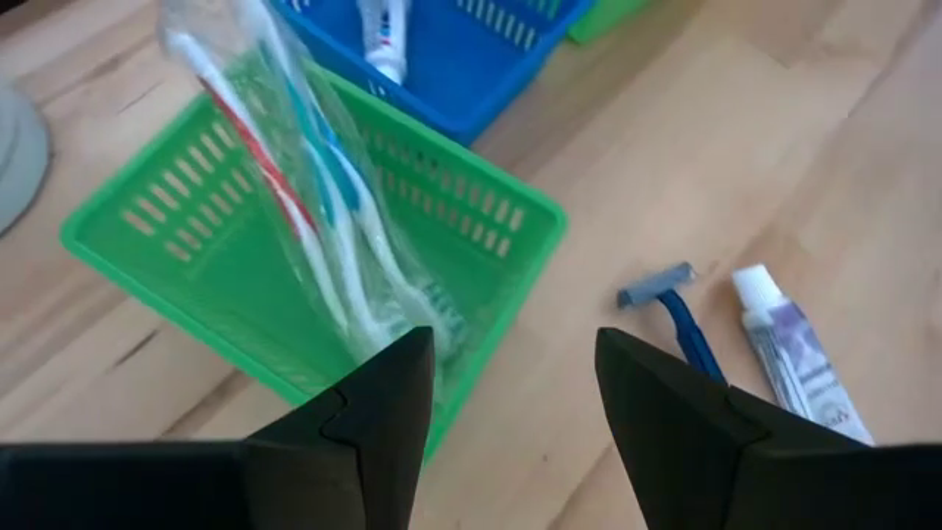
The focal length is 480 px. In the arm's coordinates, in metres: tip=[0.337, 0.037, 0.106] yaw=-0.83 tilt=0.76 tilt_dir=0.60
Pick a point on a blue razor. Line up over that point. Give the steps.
Blue razor: at (670, 301)
Where the gripper would land: (466, 411)
Gap right in the picture ≈ 0.092 m
Gap up in the picture ≈ 0.047 m
Picture right, in the arm's axes = (cos(yaw), sin(yaw)) = (cos(-0.83), sin(-0.83)) = (0.675, -0.738)
Picture up, in the arm's axes = (-sin(yaw), cos(yaw)) = (0.738, 0.675)
Move = gap right × picture right + gap up × picture up = 0.092 × (0.675, -0.738) + 0.047 × (0.738, 0.675) = (0.097, -0.036) m
Target = tip + move = (0.337, 0.037) + (0.097, -0.036) = (0.434, 0.001) m
Distance to move = √(0.097² + (-0.036)²) = 0.103 m
Lined up already (within 0.02 m)? 0.103 ≥ 0.02, so no
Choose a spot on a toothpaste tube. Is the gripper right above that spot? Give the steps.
Toothpaste tube: at (788, 346)
Where the gripper would land: (466, 411)
Gap right in the picture ≈ 0.147 m
Gap up in the picture ≈ 0.027 m
Picture right, in the arm's axes = (cos(yaw), sin(yaw)) = (cos(-0.83), sin(-0.83)) = (0.675, -0.738)
Picture up, in the arm's axes = (-sin(yaw), cos(yaw)) = (0.738, 0.675)
Move = gap right × picture right + gap up × picture up = 0.147 × (0.675, -0.738) + 0.027 × (0.738, 0.675) = (0.119, -0.090) m
Target = tip + move = (0.337, 0.037) + (0.119, -0.090) = (0.456, -0.053) m
Distance to move = √(0.119² + (-0.090)²) = 0.149 m
Lined up (within 0.02 m)? 0.149 ≥ 0.02, so no
